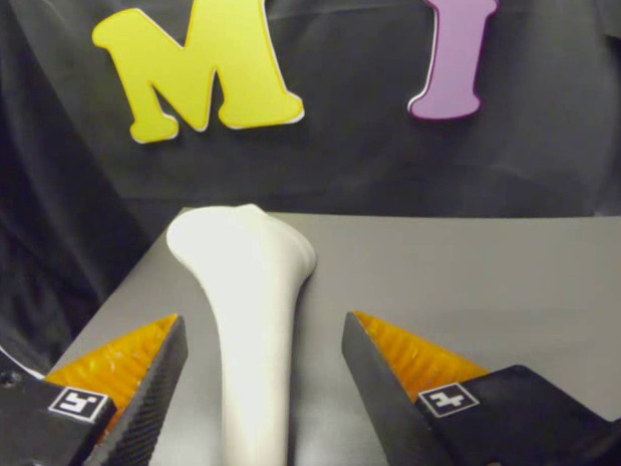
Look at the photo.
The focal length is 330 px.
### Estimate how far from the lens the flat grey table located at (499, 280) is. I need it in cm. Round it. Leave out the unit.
25

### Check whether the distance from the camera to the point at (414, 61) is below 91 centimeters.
yes

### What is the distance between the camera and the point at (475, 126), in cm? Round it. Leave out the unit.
56

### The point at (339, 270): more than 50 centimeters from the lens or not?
no

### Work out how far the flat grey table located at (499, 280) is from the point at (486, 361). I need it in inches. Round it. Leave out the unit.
3

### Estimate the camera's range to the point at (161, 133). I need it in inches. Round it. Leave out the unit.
21

